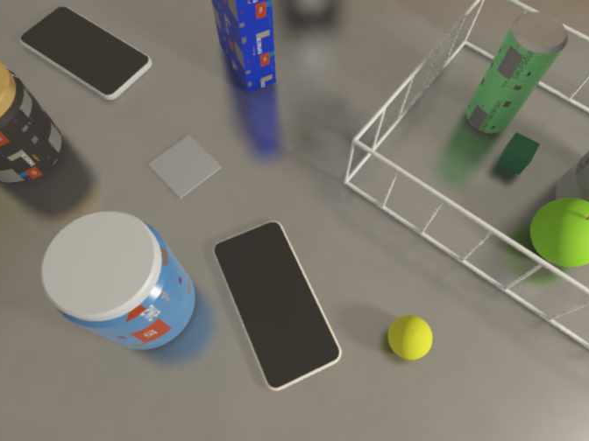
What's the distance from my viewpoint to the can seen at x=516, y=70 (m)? 0.440 metres.
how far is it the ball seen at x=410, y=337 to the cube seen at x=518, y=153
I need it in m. 0.243 metres.
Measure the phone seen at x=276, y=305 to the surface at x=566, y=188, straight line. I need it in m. 0.331 metres.
